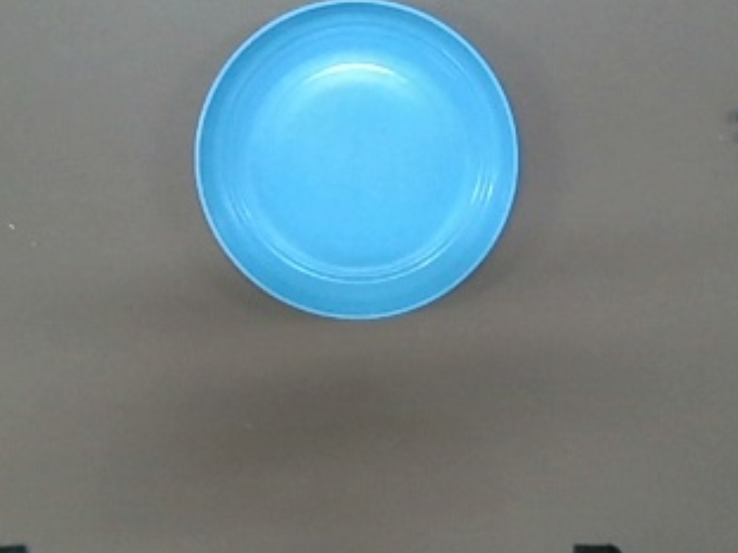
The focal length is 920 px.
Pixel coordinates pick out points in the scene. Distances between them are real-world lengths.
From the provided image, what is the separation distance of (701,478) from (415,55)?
0.346 meters

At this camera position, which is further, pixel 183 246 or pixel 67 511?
pixel 67 511

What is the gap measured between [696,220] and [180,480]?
38.4cm

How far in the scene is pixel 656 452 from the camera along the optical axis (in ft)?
2.062

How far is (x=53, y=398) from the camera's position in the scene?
616mm

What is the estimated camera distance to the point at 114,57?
0.564 m

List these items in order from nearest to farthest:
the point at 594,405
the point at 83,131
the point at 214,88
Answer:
the point at 214,88 → the point at 83,131 → the point at 594,405

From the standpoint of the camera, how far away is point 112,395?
0.616 meters

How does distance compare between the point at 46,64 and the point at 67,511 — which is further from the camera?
the point at 67,511

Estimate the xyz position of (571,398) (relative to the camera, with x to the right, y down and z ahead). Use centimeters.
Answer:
(13.5, 8.0, 61.9)

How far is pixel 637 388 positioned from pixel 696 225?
0.115 m

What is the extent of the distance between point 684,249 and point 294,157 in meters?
0.259

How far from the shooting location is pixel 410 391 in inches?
24.28

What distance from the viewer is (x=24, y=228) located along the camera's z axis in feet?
1.932

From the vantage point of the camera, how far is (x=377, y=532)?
64.0cm

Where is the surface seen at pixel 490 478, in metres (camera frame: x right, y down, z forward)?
(0.083, 0.136, 0.632)

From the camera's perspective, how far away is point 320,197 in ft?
1.905

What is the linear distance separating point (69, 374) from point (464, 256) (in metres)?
0.273

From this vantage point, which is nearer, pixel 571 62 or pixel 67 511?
pixel 571 62

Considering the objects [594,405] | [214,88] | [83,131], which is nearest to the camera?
[214,88]

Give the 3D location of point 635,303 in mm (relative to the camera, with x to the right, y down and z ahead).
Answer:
(175, 17, 605)

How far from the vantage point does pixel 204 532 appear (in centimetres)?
63.9

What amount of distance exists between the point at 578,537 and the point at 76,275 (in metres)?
0.383
